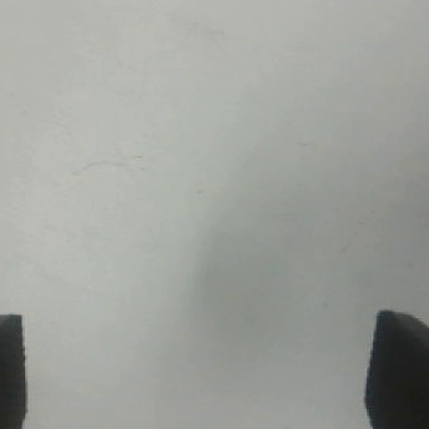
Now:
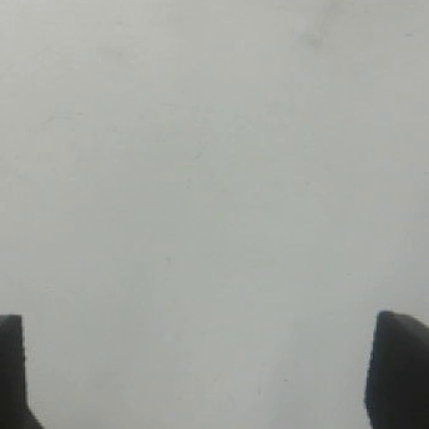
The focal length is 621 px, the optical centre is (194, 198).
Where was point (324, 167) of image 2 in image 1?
out of view
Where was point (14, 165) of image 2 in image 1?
[32, 261]
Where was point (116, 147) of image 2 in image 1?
[204, 234]
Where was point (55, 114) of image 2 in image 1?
[96, 165]
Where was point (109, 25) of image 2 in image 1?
out of view
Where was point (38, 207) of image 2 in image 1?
[75, 338]
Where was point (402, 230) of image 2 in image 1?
out of view
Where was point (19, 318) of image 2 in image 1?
on the gripper
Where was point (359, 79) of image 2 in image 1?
out of view
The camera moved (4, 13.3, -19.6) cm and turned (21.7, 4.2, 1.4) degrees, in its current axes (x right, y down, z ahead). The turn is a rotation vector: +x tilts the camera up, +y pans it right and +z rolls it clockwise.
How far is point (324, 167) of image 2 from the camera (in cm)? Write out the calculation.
Same point in image 1: out of view, so can't triangulate
Estimated depth ≈ 40.5 cm
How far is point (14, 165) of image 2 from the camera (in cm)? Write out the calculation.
Same point in image 1: (32, 261)
Lens distortion: small
Without the rotation = (32, 261) rotated by (-21.7, -4.2, -1.4) degrees = (-37, 532)
Parallax in y = 532 - 165 = 367 px
Pixels from centre = 532 - 198 = 334 px
Depth = (focal length × move down - pixels from centre × move ahead) / parallax = (621 × 13.3 - 334 × (-19.6)) / 367 = (8259.3 - (-6546.4)) / 367 = 14805.7 / 367 = 40.3 cm
